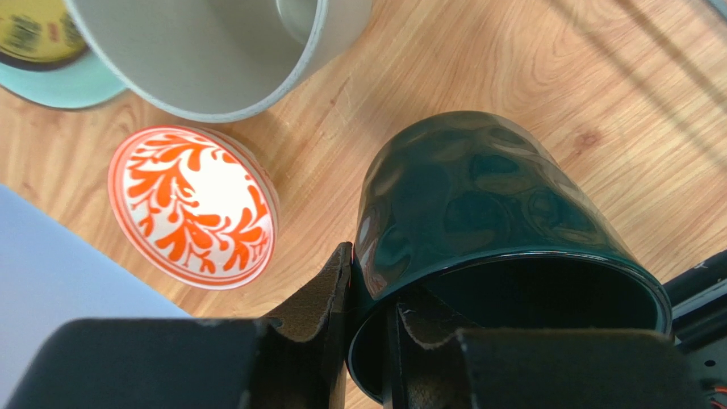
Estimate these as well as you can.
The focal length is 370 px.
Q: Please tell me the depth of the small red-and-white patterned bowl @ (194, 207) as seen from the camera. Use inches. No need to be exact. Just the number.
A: 11
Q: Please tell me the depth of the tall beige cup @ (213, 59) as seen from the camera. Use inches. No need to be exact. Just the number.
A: 6
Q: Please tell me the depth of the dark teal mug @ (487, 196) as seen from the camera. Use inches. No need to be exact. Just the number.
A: 4
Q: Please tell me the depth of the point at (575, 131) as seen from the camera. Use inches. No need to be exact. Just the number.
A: 9
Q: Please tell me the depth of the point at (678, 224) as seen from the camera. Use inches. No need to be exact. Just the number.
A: 9
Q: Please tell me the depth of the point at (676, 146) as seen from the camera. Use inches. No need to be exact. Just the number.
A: 8
